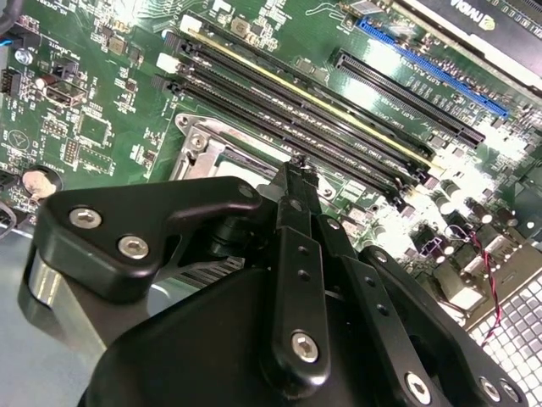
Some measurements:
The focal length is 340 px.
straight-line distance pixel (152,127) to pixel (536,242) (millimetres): 226
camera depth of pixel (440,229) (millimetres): 214
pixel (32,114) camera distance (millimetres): 190
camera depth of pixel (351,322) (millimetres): 84
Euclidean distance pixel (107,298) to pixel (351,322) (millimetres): 57
